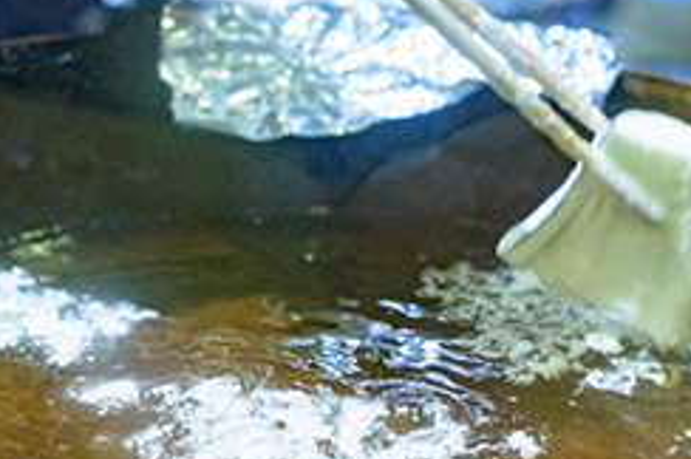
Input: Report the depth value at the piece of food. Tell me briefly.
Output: Around 643 mm.
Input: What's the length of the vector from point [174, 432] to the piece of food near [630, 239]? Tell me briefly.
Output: I get 190 mm.
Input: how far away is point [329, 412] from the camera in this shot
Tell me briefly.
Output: Depth: 631 mm.
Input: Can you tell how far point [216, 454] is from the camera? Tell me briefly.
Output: Depth: 606 mm.
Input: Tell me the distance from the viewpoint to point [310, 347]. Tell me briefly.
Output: Its depth is about 669 mm.
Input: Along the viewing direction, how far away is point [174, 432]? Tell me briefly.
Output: Maybe 617 mm.
